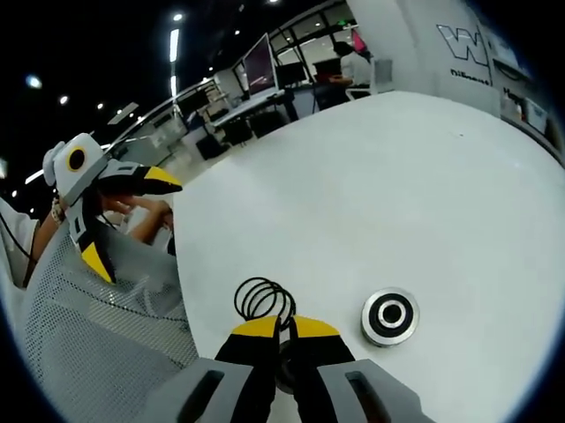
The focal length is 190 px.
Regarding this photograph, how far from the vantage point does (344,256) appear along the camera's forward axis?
16.5 centimetres

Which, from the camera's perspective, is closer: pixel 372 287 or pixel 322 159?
pixel 372 287

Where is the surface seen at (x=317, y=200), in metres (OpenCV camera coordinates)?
(0.041, -0.030, 0.232)

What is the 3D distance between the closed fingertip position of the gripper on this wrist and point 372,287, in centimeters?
6.8

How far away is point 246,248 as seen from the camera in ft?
0.70

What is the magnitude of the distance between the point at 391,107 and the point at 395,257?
1.898ft

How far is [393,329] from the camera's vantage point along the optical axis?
0.09 m

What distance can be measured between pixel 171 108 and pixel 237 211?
18.993ft

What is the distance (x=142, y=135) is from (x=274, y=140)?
223.18 inches

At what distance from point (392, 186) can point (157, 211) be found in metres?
0.79

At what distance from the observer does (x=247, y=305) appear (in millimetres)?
160

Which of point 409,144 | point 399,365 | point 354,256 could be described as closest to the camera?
point 399,365

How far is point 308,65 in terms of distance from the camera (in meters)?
2.93

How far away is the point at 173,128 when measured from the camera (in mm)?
4085

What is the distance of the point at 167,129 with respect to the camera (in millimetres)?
4011

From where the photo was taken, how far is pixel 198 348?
137 millimetres

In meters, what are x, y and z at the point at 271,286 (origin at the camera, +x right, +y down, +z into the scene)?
(-0.013, 0.058, 0.165)

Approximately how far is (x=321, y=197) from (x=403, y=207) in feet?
0.34

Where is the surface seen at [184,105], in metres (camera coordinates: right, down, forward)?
(-1.901, -2.248, 2.604)

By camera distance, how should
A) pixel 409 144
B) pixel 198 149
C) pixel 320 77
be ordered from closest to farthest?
pixel 409 144 < pixel 320 77 < pixel 198 149

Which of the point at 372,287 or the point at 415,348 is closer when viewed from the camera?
the point at 415,348

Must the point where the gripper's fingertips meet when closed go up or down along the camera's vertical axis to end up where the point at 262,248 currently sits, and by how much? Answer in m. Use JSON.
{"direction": "up", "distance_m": 0.035}

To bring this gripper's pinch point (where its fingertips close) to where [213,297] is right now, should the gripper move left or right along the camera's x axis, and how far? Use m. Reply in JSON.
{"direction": "left", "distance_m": 0.080}

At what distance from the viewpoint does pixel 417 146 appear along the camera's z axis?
0.835 feet

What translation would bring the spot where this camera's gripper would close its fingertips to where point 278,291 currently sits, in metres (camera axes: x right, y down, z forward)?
(-0.010, -0.002, 0.034)

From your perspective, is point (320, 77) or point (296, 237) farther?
point (320, 77)

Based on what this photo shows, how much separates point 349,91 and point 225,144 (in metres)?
2.76
